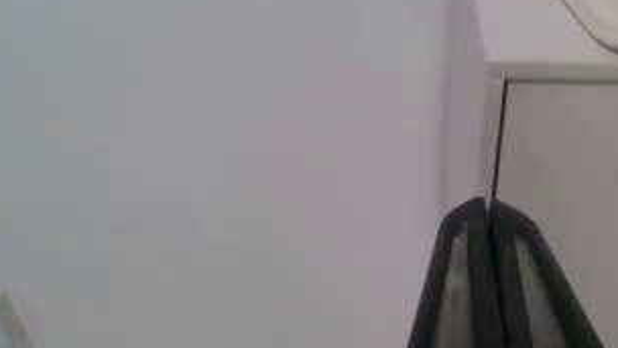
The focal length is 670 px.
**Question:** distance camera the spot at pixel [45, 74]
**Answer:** Roughly 598 millimeters.

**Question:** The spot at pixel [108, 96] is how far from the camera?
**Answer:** That's 603 millimeters.

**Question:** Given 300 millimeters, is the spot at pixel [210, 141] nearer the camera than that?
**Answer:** nope

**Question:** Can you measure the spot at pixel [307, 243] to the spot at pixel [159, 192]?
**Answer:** The distance is about 144 millimeters.

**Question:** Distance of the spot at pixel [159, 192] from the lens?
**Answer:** The spot at pixel [159, 192] sits about 651 millimeters away.

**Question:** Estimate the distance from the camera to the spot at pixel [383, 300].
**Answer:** About 695 millimeters.

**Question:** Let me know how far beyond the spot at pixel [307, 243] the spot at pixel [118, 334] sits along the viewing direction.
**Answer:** 101 millimeters farther.

